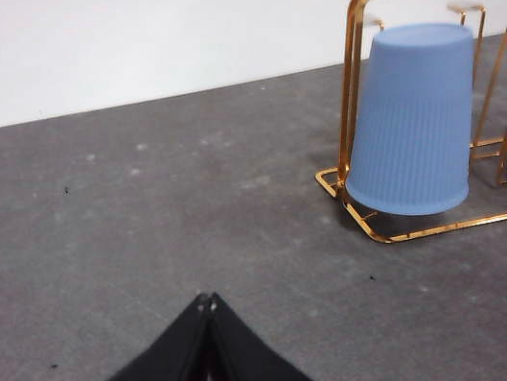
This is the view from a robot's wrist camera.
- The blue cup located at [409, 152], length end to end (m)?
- 0.120 metres.
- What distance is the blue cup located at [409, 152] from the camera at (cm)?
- 27.6 centimetres.
